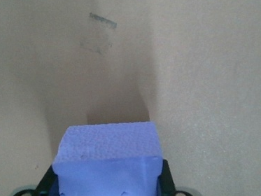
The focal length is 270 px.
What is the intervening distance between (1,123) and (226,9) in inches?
7.08

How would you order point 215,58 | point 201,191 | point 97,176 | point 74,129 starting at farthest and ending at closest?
point 201,191, point 215,58, point 74,129, point 97,176

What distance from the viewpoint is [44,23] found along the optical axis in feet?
0.603

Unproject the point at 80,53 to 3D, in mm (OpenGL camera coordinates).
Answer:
(-35, 31, -189)

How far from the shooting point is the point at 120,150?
14.3 centimetres

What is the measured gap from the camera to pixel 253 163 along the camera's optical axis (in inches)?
8.09

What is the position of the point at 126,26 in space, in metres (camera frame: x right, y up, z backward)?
(-0.003, 0.049, -0.184)

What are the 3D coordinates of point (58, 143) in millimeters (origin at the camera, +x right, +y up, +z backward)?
(-54, -34, -204)

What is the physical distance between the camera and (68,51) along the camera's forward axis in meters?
0.188

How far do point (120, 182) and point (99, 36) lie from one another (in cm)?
9.9

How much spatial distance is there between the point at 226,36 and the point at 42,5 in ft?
0.421

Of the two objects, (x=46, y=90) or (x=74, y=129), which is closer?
(x=74, y=129)

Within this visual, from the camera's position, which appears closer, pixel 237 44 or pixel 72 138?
pixel 72 138

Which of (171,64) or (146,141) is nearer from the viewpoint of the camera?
(146,141)

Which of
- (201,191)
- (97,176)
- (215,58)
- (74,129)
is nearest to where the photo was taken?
(97,176)

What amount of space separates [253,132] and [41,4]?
17.6 centimetres

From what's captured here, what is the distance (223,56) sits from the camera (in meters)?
0.188

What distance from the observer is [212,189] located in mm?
211

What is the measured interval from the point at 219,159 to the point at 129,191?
94mm

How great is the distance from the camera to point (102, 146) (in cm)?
14.8

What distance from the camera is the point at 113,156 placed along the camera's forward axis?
0.138 meters

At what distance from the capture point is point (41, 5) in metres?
0.181

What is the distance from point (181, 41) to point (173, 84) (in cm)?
3.1
